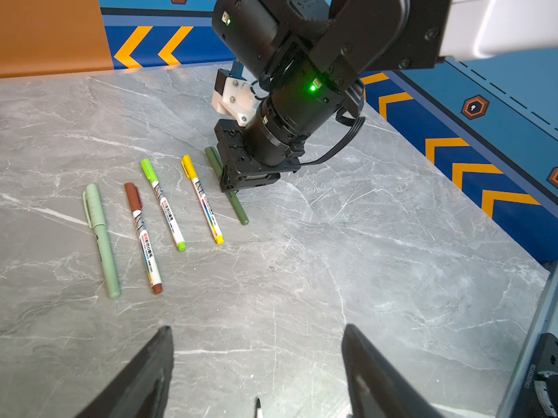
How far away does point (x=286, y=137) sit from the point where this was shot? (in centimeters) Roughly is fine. 23cm
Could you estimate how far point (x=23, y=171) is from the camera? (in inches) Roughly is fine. 10in
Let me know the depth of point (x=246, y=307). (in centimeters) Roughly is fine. 27cm
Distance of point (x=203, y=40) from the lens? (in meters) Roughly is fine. 0.50m
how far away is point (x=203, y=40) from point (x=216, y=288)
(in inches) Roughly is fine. 20in
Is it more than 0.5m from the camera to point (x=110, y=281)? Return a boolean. false
